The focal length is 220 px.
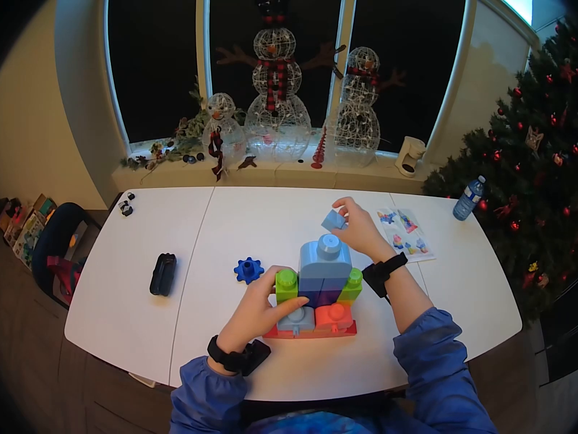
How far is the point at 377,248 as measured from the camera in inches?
14.16

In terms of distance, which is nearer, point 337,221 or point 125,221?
point 337,221

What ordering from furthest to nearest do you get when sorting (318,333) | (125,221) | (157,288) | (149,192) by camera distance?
(149,192) > (125,221) > (157,288) > (318,333)

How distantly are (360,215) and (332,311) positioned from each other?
0.182 m

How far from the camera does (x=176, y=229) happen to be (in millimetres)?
565

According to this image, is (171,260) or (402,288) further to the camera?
(171,260)

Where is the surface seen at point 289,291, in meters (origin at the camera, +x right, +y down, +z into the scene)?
(0.000, 0.105, 0.301)

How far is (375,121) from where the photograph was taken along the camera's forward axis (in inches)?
49.43

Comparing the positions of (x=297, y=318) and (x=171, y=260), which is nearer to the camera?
(x=297, y=318)

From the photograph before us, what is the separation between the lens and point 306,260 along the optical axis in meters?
0.259

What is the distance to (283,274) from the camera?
0.290m

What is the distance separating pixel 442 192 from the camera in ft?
3.270

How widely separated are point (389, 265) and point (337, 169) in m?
1.138

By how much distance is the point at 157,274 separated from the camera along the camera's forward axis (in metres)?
0.454

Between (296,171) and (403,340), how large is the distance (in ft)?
4.054

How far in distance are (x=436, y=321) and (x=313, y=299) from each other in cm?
20.6

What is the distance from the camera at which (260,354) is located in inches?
12.41

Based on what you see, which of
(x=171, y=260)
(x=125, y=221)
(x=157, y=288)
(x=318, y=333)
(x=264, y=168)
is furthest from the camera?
(x=264, y=168)

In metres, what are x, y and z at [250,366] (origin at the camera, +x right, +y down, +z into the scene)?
(-0.068, 0.245, 0.303)

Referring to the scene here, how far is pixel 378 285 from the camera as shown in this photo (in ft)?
1.219

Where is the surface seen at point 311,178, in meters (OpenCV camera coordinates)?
(0.143, -0.249, 1.414)

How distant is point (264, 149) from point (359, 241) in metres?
1.126

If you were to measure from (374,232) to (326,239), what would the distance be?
18.0 centimetres
